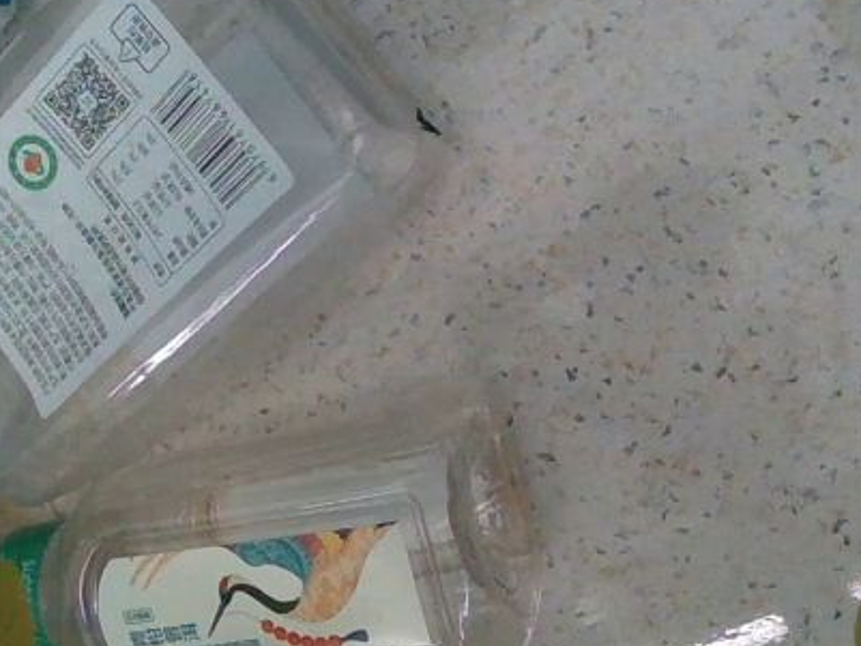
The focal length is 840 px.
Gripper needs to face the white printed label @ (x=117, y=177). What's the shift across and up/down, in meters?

Left: 0.071 m, up: 0.012 m.

